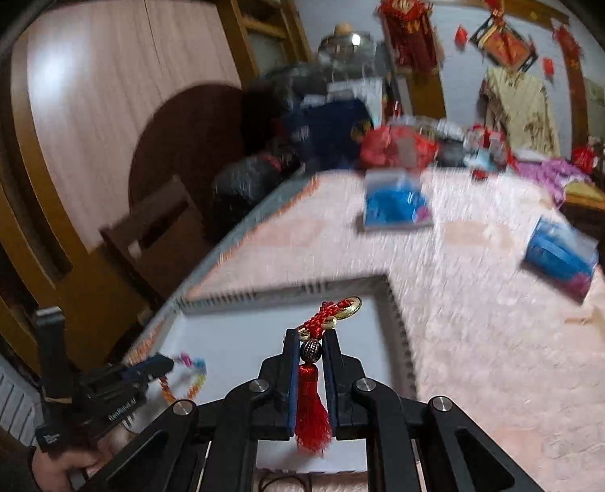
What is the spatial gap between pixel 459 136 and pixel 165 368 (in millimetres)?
919

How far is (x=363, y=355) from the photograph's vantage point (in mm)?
245

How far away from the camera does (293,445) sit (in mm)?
177

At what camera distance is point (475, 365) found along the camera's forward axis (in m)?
0.191

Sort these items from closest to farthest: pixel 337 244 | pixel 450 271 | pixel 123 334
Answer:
pixel 450 271, pixel 337 244, pixel 123 334

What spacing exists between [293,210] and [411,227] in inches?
11.89

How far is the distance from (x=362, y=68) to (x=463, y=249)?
1746mm

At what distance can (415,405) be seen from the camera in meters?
0.063

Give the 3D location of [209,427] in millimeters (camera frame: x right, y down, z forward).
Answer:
(-29, 54, 57)

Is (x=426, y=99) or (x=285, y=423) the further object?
(x=426, y=99)

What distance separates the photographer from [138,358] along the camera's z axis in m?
0.320

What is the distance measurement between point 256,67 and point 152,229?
1408 millimetres

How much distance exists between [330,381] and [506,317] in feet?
0.929

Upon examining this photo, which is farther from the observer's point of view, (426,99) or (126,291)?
(426,99)

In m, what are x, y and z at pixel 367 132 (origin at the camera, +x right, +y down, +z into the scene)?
(0.197, -0.353, 0.691)

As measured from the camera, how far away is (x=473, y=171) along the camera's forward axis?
580 millimetres

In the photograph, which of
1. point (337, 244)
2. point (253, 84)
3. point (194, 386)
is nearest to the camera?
point (194, 386)

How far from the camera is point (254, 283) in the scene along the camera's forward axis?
1.354 ft

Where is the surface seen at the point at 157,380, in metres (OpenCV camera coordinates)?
(-0.210, 0.185, 0.272)

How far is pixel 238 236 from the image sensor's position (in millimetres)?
606

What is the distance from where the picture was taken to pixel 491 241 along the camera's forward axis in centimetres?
34.2

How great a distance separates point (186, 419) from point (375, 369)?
0.718 ft

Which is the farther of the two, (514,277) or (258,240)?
(258,240)
